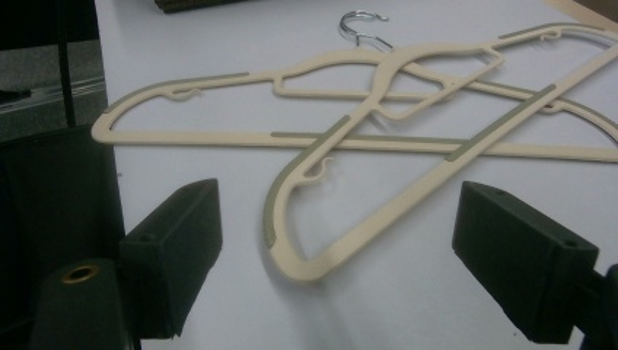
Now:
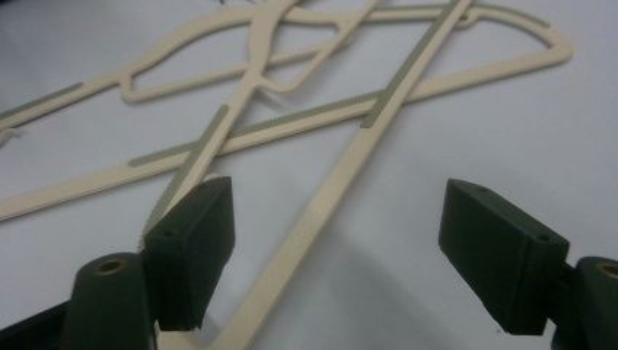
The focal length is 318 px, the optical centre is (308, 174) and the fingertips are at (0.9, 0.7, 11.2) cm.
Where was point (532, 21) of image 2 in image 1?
[611, 124]
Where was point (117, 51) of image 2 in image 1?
[276, 58]
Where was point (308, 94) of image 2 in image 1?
[409, 126]
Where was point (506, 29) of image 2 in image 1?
[585, 124]
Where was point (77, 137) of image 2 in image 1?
[238, 107]
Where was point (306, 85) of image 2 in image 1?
[410, 119]
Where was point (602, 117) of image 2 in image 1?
out of view
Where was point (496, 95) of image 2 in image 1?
[561, 171]
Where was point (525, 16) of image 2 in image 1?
[605, 119]
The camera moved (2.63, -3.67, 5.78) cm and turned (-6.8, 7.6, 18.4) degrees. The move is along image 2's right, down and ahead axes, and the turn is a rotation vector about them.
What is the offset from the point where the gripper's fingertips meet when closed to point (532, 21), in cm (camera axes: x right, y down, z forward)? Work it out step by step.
In image 1: (611, 124)
Lens distortion: small
Corrected for the turn = (611, 124) rotated by (6.8, -7.6, -18.4) degrees = (516, 10)
Disparity in x = 516 - 532 = -16 px
Pixels from centre = 516 - 308 = 208 px
Depth = (focal length * move right - pixels from centre * move ahead) / disparity = (318 * 2.63 - 208 * 5.78) / (-16) = (836.34 - 1202.24) / (-16) = -365.9 / (-16) = 22.9 cm
Right of the camera: about 16.3 cm
Down from the camera: about -11.1 cm
Offset = (right, down, depth) - fingertips = (16.3, -11.1, 22.9) - (0.9, 0.7, 11.2) = (15.4, -11.8, 11.7) cm
Between the fingers? no
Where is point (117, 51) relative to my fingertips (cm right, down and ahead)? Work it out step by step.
In image 1: (276, 58)
Lens distortion: small
Corrected for the turn = (276, 58) rotated by (6.8, -7.6, -18.4) degrees = (186, 34)
Disparity in x = 186 - 117 = 69 px
Pixels from centre = 186 - 308 = -122 px
Depth = (focal length * move right - pixels from centre * move ahead) / disparity = (318 * 2.63 - (-122) * 5.78) / 69 = (836.34 - (-705.16)) / 69 = 1541.5 / 69 = 22.3 cm
Right of the camera: about -13.6 cm
Down from the camera: about -8.7 cm
Offset = (right, down, depth) - fingertips = (-13.6, -8.7, 22.3) - (0.9, 0.7, 11.2) = (-14.5, -9.4, 11.1) cm
Between the fingers? no
